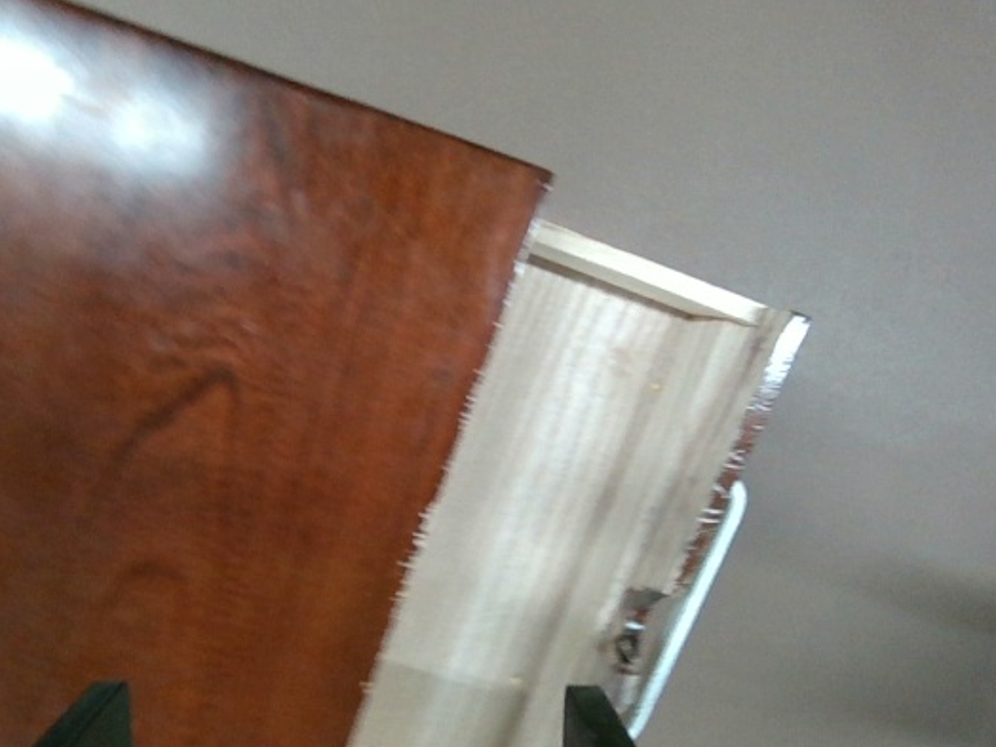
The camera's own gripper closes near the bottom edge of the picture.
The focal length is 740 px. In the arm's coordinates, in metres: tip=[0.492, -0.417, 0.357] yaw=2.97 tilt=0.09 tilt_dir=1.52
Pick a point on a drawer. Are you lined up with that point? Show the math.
Drawer: pixel (540, 498)
Going straight down, the gripper lands at: (365, 530)
Error right in the image ~ 0.092 m
Error up in the image ~ -0.010 m, after correcting for the viewing angle (in raw pixels, the point is above the landing spot)
Image right, in the arm's axes = (cos(yaw), sin(yaw)) = (cos(2.97), sin(2.97)) = (-0.985, 0.171)
Image up, in the arm's axes = (-sin(yaw), cos(yaw)) = (-0.171, -0.985)
Move = error right * image right + error up * image up = 0.092 * (-0.985, 0.171) + (-0.010) * (-0.171, -0.985) = (-0.089, 0.026) m
Target = tip + move = (0.492, -0.417) + (-0.089, 0.026) = (0.403, -0.391) m
Length of the move = sqrt((-0.089)**2 + 0.026**2) = 0.093 m
Lined up (within 0.02 m)? 0.093 >= 0.02, so no
